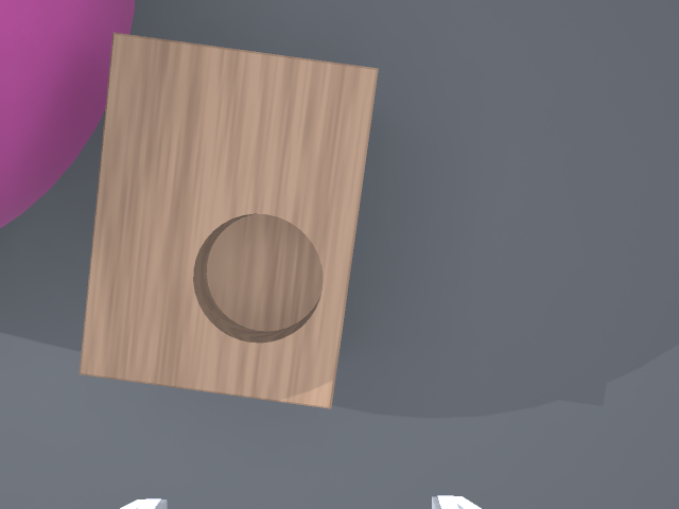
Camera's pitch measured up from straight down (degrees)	5°
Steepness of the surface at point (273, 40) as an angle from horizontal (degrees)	0°
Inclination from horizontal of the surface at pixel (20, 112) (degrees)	85°
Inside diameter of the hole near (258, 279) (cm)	2.6 centimeters
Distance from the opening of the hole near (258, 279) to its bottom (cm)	1.1 centimeters
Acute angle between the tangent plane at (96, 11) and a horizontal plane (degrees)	83°
